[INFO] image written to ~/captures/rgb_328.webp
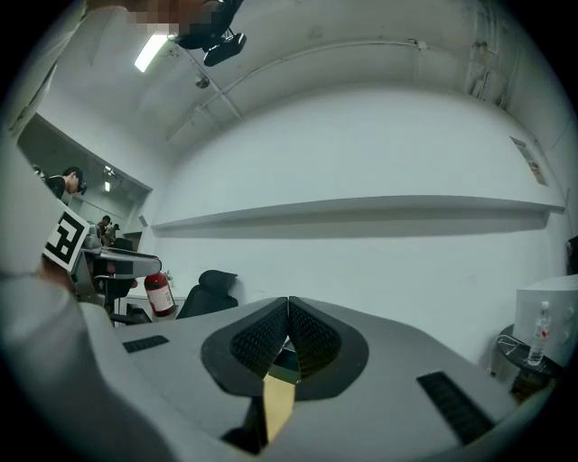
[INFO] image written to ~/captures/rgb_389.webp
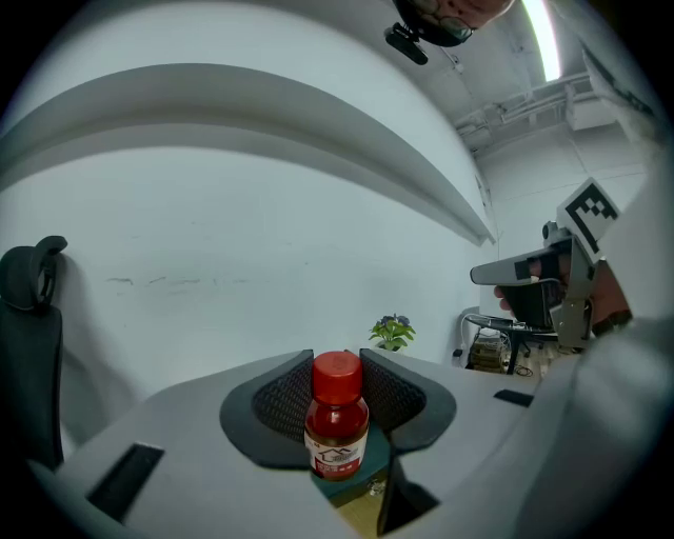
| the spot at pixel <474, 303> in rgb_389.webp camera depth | 129.0 cm |
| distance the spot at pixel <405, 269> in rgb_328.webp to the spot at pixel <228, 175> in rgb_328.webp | 144.5 cm |
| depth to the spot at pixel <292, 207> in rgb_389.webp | 40.2 cm |
